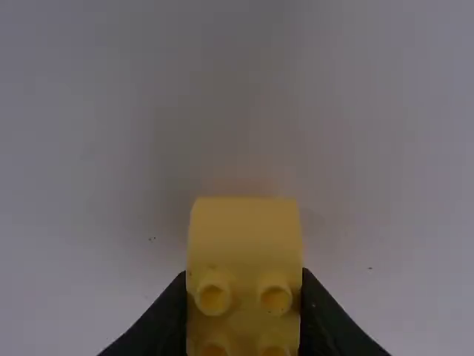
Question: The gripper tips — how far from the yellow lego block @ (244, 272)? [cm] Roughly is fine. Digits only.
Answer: 2

